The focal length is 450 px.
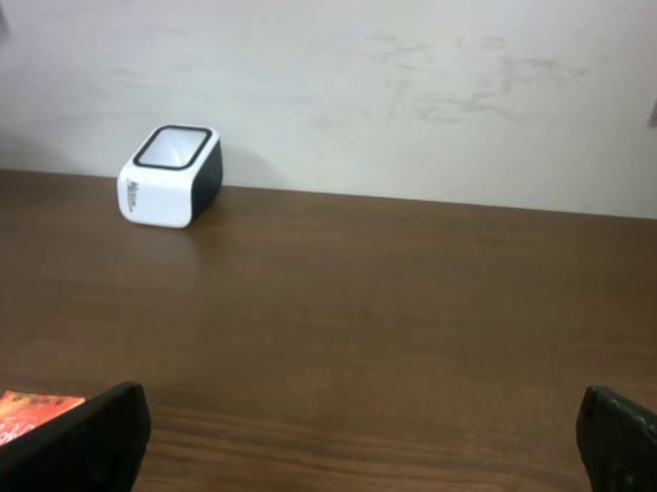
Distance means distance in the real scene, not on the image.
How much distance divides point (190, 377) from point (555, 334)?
304mm

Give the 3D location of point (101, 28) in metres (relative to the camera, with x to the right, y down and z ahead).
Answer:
(-0.282, -0.273, 0.572)

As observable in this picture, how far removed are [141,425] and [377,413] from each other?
0.766 feet

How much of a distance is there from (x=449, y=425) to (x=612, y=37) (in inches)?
19.04

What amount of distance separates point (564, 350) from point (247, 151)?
467 mm

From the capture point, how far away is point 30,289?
42.8 cm

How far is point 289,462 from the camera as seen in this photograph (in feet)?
0.892

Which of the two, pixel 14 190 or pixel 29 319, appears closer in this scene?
pixel 29 319

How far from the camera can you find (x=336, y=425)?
29.5 cm

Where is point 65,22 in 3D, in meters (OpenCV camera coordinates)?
(-0.328, -0.280, 0.575)

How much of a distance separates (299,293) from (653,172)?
19.81 inches

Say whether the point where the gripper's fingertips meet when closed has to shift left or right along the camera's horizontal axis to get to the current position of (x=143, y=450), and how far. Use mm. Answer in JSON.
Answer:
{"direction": "left", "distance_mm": 47}

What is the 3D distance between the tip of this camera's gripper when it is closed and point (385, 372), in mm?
253

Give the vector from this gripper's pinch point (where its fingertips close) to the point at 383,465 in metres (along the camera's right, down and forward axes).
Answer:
(0.027, 0.100, 0.175)

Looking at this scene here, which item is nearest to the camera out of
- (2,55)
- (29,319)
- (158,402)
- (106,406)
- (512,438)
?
(106,406)

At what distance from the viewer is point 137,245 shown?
0.502 m

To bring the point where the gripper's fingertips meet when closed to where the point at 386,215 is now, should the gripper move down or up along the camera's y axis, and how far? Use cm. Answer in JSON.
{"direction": "up", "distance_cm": 7.5}

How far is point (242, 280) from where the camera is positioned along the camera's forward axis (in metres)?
0.443

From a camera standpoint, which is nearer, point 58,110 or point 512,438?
point 512,438

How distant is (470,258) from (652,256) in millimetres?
230

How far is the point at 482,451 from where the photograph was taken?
27.7cm

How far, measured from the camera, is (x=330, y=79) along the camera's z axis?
563mm

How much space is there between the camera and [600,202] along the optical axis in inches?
23.28

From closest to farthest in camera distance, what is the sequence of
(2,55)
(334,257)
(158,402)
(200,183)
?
(158,402)
(334,257)
(200,183)
(2,55)

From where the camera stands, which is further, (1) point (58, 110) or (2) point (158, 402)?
(1) point (58, 110)

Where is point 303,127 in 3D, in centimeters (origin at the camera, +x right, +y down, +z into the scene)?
(-3.3, -15.9, 59.9)

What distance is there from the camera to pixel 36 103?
25.04 inches
